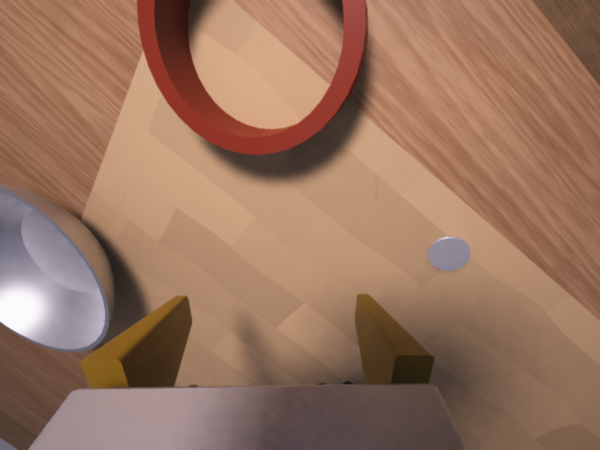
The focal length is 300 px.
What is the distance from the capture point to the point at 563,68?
11.7cm

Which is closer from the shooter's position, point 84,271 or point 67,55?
point 67,55

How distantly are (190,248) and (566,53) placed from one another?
20.8cm

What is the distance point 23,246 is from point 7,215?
2.9 centimetres

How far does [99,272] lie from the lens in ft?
0.595

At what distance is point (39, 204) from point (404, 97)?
0.200 meters

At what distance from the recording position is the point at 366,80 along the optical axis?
0.134m

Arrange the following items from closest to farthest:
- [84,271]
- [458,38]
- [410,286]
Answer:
[458,38]
[410,286]
[84,271]

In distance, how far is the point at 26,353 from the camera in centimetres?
31.1

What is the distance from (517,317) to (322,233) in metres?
0.115

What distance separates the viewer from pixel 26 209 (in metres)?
0.211

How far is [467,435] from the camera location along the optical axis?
0.213m

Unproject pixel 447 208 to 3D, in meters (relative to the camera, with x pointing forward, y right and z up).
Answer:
(0.149, 0.073, 0.008)

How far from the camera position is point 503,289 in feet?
0.526

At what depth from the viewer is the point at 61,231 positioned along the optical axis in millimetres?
168

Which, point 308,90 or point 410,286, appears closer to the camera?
point 308,90

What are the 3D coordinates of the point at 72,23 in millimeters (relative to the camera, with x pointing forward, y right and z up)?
(153, -115, 102)
